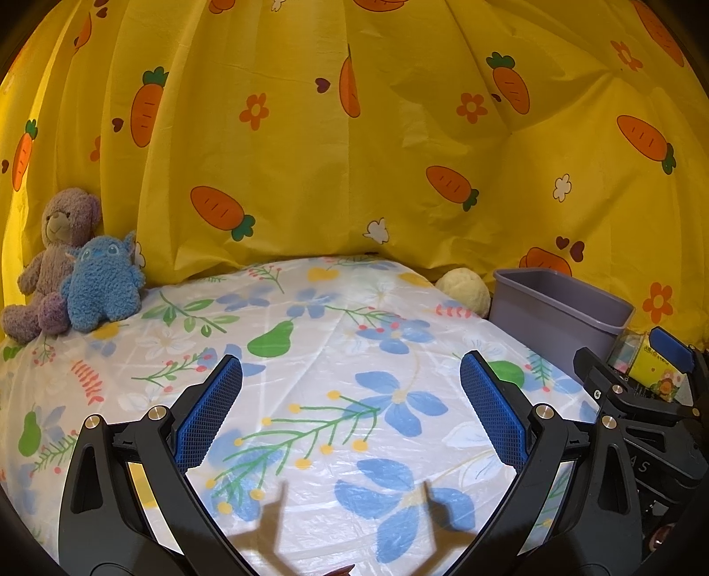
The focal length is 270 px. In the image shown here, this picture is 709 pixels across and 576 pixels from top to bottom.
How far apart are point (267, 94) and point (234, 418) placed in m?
0.553

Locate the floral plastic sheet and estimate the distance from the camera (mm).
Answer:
(310, 355), 324 mm

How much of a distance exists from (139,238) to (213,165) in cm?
22.0

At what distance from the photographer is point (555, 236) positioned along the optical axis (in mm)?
496

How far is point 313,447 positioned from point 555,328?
1.032ft

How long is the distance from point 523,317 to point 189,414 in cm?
38.9

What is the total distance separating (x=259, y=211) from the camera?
0.550 meters

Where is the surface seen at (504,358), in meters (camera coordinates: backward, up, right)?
(-0.300, -0.099, 0.200)

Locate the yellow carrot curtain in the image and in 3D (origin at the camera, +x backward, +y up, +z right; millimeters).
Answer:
[355,155], at (-465, 236, 8)

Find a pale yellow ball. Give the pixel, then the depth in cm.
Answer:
(465,290), 54.6 cm

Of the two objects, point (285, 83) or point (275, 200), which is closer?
point (285, 83)

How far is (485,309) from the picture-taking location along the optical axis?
1.828 feet

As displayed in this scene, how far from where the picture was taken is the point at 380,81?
0.510 meters

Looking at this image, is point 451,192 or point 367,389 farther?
point 451,192

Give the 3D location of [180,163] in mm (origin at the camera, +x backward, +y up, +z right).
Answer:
(-411, 230, -332)

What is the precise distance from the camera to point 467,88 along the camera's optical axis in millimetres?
477

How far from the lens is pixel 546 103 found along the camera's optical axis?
1.313 feet

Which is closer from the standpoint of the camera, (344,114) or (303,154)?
(344,114)

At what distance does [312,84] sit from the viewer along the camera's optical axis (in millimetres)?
391

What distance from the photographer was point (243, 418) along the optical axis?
8.74 inches
